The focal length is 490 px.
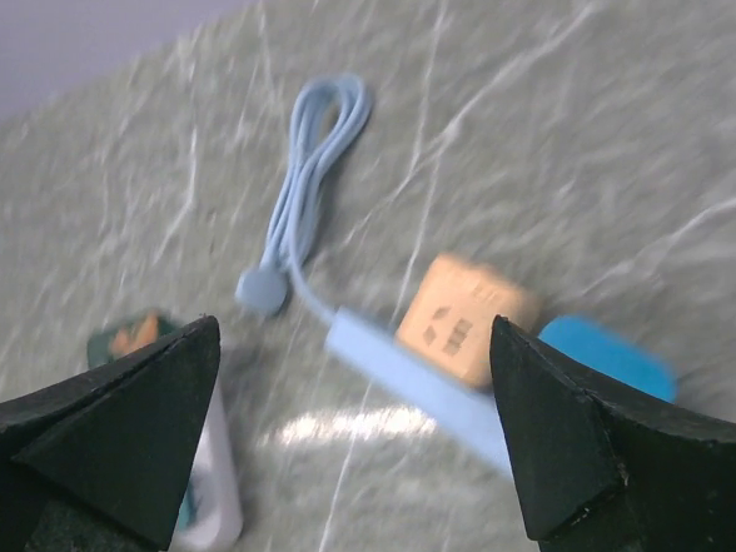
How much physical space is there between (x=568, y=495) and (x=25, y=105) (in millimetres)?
873

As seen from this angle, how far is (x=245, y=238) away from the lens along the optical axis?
0.433 metres

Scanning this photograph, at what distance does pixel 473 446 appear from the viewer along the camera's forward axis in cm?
25.4

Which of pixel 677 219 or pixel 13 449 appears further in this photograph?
pixel 677 219

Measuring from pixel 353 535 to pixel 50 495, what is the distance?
265 millimetres

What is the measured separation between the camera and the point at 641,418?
0.246ft

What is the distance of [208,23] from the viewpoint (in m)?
0.590

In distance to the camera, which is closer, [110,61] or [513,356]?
[513,356]

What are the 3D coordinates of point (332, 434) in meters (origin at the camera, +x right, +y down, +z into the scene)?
(-0.024, 0.107, 0.333)

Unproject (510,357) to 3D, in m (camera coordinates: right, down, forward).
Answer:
(0.036, 0.021, 0.126)

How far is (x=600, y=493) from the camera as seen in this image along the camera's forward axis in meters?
0.076

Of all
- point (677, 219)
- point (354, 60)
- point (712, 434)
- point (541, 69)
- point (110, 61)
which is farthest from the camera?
point (110, 61)

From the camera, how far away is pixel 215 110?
520mm

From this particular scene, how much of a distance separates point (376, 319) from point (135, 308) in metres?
0.247

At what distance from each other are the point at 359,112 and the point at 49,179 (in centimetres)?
44.0

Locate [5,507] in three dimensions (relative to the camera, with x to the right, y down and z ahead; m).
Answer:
(-0.048, 0.031, 0.066)

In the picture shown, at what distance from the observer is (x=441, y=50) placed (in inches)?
16.48

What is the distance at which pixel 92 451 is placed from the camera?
8.5cm

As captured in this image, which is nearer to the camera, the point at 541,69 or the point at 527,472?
the point at 527,472

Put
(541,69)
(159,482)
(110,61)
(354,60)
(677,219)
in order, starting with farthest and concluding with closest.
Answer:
1. (110,61)
2. (354,60)
3. (541,69)
4. (677,219)
5. (159,482)

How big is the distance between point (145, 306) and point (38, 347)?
0.147 meters

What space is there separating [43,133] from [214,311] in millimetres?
459

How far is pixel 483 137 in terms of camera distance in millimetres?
369
